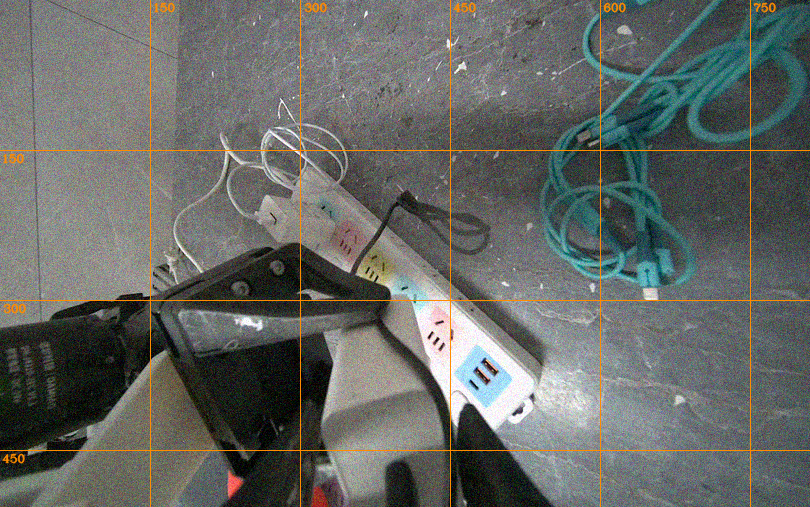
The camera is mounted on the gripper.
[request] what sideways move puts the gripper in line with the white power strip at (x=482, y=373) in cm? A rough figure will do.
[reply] 8 to the right
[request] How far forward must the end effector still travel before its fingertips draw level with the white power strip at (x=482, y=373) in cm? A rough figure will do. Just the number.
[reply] 10
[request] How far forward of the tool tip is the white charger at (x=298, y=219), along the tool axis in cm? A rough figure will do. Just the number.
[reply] 18
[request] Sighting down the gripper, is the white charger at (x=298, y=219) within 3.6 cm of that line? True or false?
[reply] false
